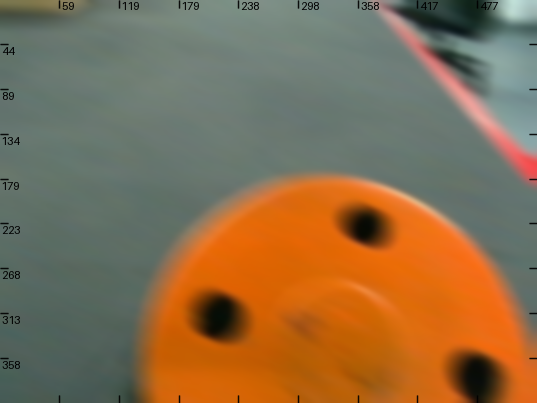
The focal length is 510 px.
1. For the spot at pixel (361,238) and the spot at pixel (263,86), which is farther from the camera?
The spot at pixel (263,86).
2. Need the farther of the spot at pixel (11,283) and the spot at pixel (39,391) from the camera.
The spot at pixel (11,283).
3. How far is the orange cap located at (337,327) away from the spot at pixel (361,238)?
0.014 m.
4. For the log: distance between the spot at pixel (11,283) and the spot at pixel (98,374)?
0.381 m.
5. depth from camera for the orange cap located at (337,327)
0.069 m.
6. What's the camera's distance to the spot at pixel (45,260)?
0.427 m.
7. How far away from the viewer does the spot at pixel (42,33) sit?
0.984 m.
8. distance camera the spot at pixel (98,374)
0.070 m.
